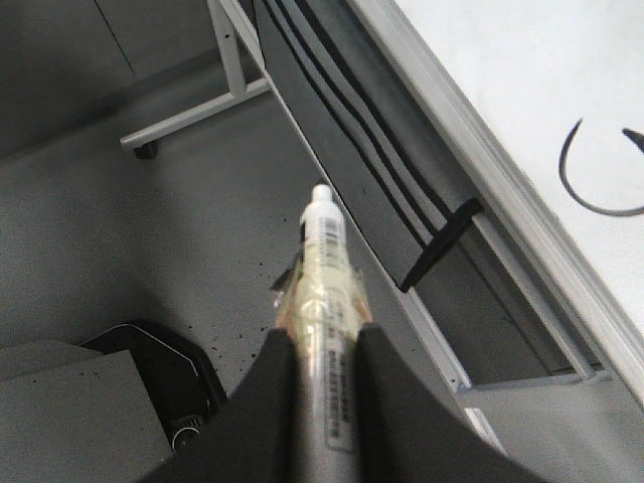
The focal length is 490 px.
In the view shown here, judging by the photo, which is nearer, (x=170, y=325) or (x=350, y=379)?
(x=350, y=379)

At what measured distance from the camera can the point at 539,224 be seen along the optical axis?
0.827 ft

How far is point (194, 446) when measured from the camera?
0.228 ft

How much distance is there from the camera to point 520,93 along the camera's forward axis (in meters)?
0.25

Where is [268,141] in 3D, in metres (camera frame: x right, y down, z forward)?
(-0.140, -0.216, 1.191)

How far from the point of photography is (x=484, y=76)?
0.26m

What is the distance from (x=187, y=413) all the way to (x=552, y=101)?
79.8cm

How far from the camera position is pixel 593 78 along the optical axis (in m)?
0.22

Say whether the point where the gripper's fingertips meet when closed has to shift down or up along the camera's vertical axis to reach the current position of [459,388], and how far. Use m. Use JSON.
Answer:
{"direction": "down", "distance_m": 0.166}

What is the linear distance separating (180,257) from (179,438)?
1.407 ft

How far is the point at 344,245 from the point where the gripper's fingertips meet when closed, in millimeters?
35

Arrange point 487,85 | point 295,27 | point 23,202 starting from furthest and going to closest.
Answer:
point 23,202 > point 295,27 > point 487,85

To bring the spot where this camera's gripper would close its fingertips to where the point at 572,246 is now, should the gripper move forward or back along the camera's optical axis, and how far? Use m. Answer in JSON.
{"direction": "forward", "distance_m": 0.127}

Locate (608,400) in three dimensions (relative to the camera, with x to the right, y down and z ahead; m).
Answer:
(0.183, 0.110, 0.323)

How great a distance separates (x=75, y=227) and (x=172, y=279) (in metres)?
0.26

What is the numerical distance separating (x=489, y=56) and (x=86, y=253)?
1059 mm

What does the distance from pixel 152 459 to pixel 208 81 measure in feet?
2.83

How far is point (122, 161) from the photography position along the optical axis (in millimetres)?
1176

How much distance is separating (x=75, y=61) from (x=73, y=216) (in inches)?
13.43

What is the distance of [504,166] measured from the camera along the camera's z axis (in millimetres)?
261

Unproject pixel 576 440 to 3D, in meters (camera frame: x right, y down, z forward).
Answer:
(0.200, 0.168, 0.398)

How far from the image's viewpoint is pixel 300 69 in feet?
1.82

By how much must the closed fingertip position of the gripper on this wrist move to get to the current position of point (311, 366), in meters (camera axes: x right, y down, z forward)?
(-0.004, -0.005, -0.020)

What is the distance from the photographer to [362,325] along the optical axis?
113 millimetres

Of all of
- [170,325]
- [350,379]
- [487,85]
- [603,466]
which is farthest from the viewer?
[170,325]

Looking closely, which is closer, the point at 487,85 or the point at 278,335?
the point at 278,335
